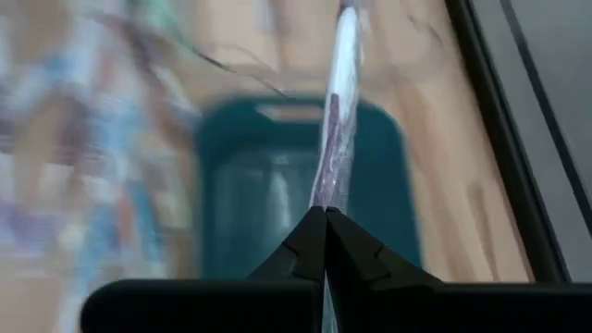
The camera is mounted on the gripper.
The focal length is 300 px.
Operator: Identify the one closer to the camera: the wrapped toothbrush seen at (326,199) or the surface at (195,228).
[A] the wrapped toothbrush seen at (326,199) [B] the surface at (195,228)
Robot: A
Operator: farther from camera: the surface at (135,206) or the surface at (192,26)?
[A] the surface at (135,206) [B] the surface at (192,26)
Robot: B
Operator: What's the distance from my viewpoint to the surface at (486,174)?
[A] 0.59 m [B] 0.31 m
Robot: B
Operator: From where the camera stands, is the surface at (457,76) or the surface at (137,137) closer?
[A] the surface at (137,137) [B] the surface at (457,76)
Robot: A
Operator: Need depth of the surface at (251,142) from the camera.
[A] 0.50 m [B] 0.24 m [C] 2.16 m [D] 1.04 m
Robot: B
